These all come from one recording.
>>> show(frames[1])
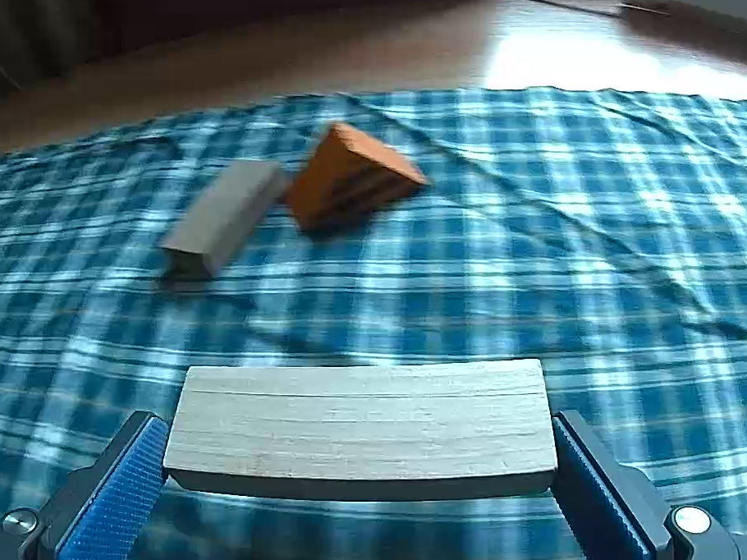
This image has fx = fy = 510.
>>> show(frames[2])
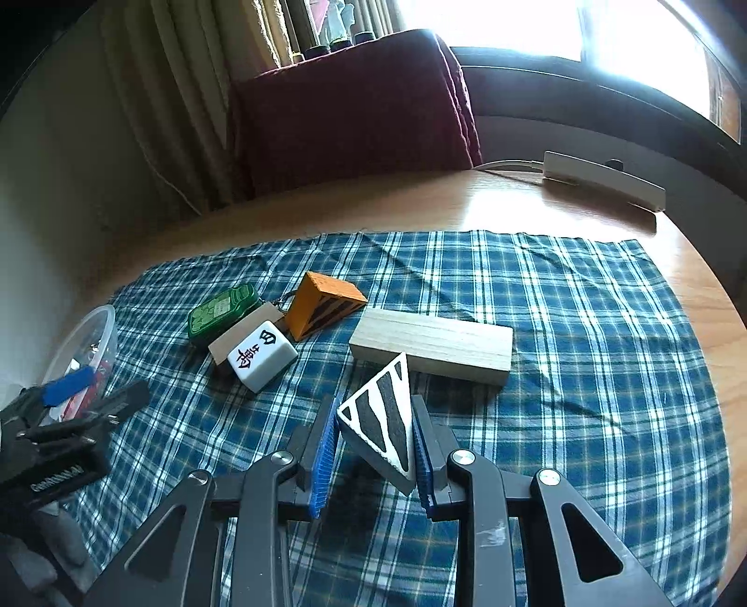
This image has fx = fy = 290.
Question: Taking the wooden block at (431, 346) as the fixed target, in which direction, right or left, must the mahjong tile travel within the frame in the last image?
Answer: right

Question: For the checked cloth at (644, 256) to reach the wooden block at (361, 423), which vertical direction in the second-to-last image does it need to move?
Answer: down

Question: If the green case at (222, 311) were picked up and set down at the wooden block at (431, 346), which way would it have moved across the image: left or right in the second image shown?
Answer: right

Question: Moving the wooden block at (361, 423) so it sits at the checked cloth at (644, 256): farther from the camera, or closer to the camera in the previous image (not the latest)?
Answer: farther

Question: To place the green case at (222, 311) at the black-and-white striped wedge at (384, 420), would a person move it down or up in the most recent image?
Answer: down

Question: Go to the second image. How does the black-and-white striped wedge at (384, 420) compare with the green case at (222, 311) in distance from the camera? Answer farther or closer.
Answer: closer

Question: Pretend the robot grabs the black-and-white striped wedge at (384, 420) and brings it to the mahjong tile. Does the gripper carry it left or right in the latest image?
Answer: left

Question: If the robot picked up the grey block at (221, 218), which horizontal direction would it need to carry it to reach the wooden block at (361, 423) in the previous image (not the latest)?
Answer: right

